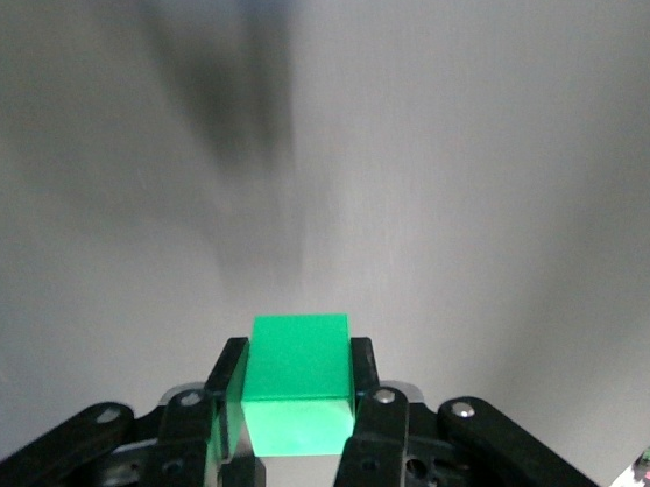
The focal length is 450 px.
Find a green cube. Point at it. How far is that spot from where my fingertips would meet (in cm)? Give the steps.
Where the fingertips would meet: at (300, 383), depth ~ 16.4 cm
Green cube: at (297, 396), depth ~ 13.4 cm
Ahead = object depth - fingertip depth = 13.4 - 16.4 = -3.0 cm
Right of the fingertips ~ 0.1 cm
Down from the fingertips ~ -0.7 cm
Total distance = sqrt(ahead**2 + right**2 + down**2) = sqrt((-3.0)**2 + 0.1**2 + (-0.7)**2) = 3.1 cm
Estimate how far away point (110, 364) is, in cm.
28.8
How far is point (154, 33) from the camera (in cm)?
16.9
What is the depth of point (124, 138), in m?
0.194
